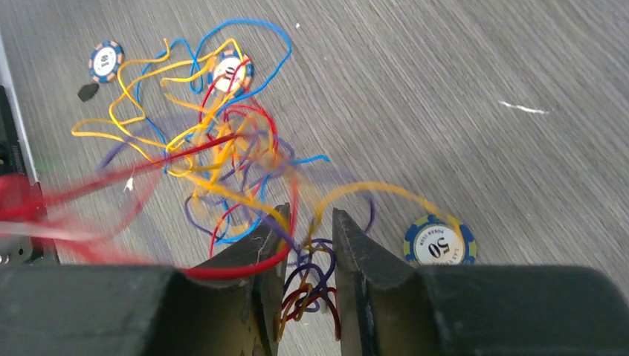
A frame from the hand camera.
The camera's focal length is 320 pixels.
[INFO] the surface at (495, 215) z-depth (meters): 0.181
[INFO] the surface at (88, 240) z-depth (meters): 0.279
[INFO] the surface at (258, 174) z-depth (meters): 0.232
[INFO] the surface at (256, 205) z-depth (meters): 0.220
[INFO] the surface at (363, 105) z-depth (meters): 0.213
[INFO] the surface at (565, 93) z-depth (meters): 0.177
